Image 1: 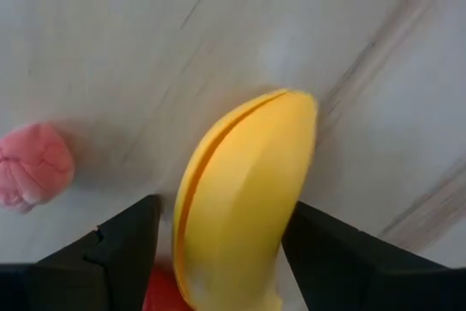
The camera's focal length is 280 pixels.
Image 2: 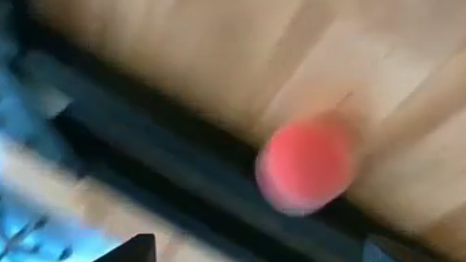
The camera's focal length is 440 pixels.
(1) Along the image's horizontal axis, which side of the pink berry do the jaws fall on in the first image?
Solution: right
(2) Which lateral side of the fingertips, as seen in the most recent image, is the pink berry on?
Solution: right
